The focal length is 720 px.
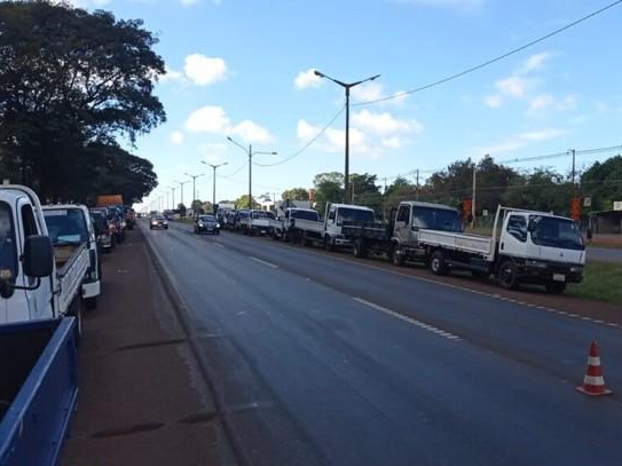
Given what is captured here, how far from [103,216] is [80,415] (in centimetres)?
2638

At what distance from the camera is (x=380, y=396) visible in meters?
7.15

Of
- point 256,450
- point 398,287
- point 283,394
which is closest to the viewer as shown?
point 256,450

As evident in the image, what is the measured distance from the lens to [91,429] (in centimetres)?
631

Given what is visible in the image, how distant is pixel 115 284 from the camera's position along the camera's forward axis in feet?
61.4

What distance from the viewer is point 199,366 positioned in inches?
342

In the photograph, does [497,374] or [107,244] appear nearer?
[497,374]

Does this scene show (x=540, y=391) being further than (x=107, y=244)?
No

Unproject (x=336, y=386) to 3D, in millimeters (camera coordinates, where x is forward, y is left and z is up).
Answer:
(7598, -267, -1623)

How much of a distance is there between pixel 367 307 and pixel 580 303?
6130mm

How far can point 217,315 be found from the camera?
504 inches

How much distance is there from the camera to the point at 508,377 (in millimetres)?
8094

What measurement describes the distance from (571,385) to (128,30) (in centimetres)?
4701

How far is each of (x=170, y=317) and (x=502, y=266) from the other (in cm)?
1119

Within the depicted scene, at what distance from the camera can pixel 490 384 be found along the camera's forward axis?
25.4 feet

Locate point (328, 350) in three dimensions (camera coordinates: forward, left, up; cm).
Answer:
(949, -23, -156)

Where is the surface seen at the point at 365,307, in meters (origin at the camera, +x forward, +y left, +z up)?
(13.91, -1.07, -1.44)

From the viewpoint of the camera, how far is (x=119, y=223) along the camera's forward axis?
147 ft

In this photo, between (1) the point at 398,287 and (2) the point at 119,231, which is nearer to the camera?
(1) the point at 398,287

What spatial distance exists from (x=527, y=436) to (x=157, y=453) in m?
3.00

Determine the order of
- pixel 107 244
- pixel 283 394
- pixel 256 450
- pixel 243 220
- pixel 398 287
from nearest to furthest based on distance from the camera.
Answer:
pixel 256 450 → pixel 283 394 → pixel 398 287 → pixel 107 244 → pixel 243 220

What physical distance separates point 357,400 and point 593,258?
28.2 metres

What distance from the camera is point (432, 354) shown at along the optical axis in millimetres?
9296
